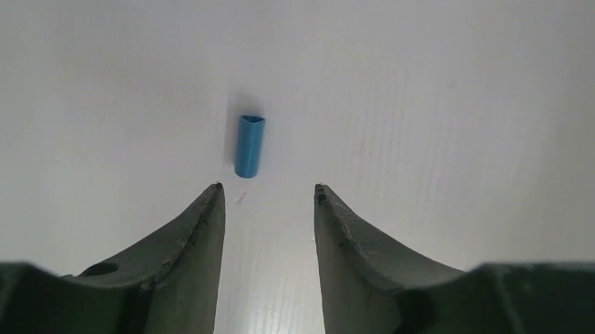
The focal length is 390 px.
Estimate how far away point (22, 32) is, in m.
0.183
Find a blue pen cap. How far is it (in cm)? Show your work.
Location: (251, 123)
Opposite edges: (246, 178), (252, 115)
Size in the image = √((252 − 246)² + (178 − 115)²) = 63 px
Real size ≈ 3.3 cm
Distance from the camera = focal length × real size ÷ size in the image = 390 × 3.3 ÷ 63 = 20.4 cm
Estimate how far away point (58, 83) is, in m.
0.192
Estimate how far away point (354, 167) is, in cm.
20.8
